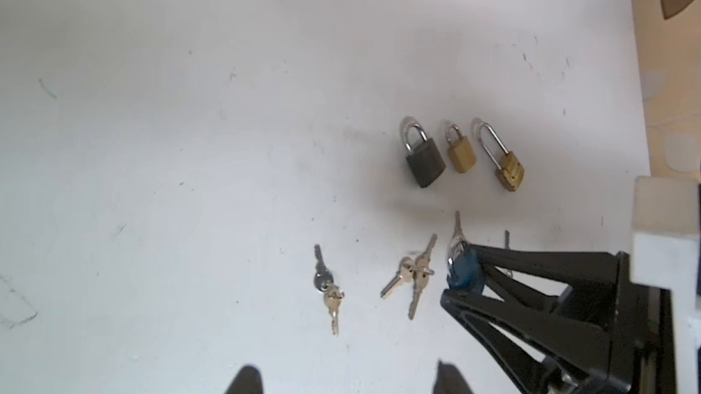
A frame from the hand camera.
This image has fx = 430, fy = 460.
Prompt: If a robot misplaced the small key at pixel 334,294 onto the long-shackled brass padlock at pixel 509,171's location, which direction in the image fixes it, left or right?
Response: left

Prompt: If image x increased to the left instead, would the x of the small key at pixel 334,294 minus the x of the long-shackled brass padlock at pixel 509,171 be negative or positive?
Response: positive

